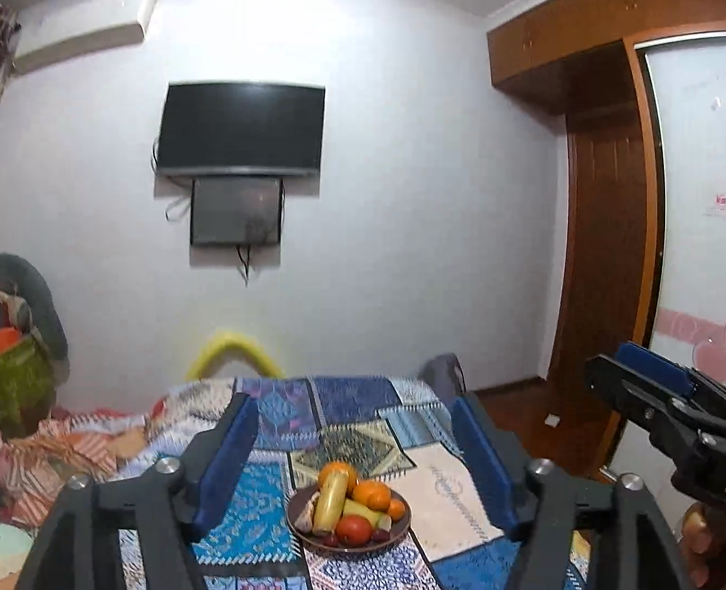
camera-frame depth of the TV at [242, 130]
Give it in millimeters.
Its depth is about 1256 millimeters.

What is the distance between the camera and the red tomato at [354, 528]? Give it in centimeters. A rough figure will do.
38 centimeters or so.

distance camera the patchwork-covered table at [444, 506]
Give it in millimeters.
479 millimeters.

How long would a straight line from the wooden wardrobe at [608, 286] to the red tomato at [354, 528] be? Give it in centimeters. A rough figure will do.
It's about 207 centimeters.

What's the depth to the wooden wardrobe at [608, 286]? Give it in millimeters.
Roughly 1705 millimeters from the viewpoint.

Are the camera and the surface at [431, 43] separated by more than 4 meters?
Nope.

